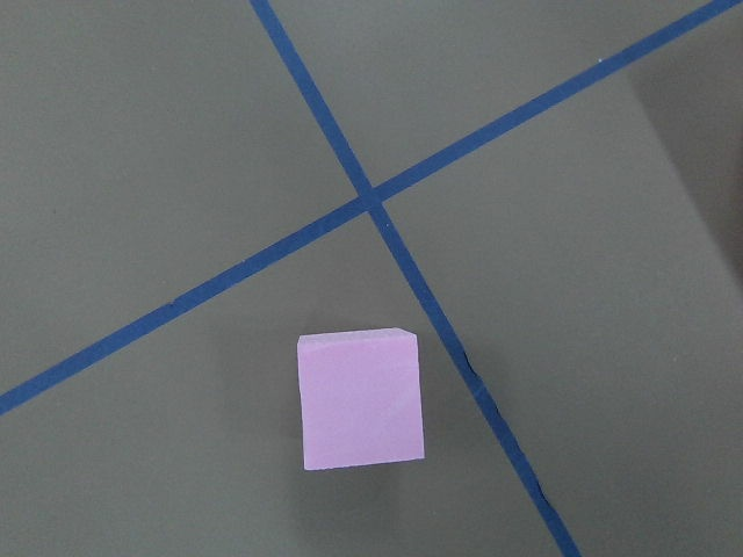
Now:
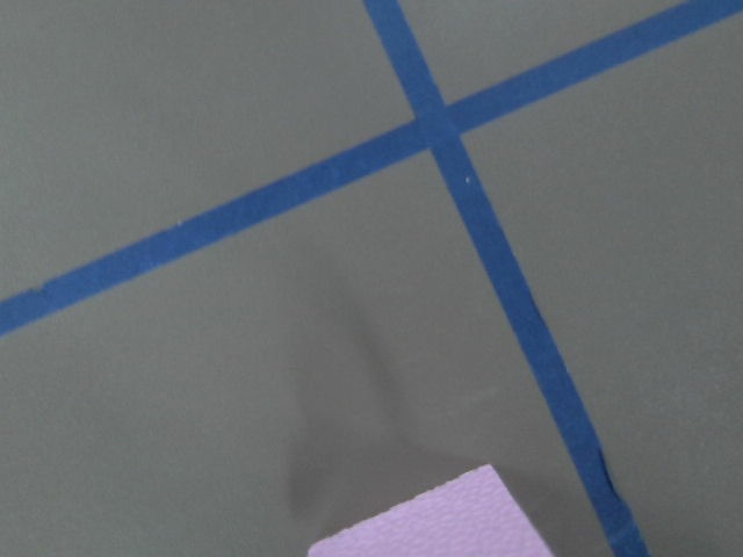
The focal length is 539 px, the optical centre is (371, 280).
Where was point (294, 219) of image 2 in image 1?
[295, 244]
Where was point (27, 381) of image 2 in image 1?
[154, 345]
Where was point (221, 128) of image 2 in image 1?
[250, 197]
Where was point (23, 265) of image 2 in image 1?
[145, 281]
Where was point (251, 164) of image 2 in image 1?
[269, 215]
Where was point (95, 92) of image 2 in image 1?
[176, 181]
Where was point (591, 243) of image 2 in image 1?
[450, 243]
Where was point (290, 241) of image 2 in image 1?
[295, 256]
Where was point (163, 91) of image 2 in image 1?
[215, 178]
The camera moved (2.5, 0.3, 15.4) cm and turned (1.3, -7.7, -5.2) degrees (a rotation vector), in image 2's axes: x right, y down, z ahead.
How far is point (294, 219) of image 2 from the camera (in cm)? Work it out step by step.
Match in image 1: (295, 244)
Lens distortion: small
Corrected for the turn = (295, 244) rotated by (-1.3, 7.7, 5.2) degrees = (371, 253)
Parallax in x = 371 − 294 = 77 px
Pixels from centre = 371 − 371 = 0 px
Depth = (focal length × move right − pixels from centre × move ahead) / parallax = (539 × 2.5 − 0 × 15.4) / 77 = (1347.5 − 0) / 77 = 1347.5 / 77 = 17.5 cm
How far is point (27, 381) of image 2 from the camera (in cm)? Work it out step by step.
Match in image 1: (154, 345)
Lens distortion: small
Corrected for the turn = (154, 345) rotated by (-1.3, 7.7, 5.2) degrees = (229, 338)
Parallax in x = 229 − 27 = 202 px
Pixels from centre = 229 − 371 = -142 px
Depth = (focal length × move right − pixels from centre × move ahead) / parallax = (539 × 2.5 − (-142) × 15.4) / 202 = (1347.5 − (-2186.8)) / 202 = 3534.3 / 202 = 17.5 cm
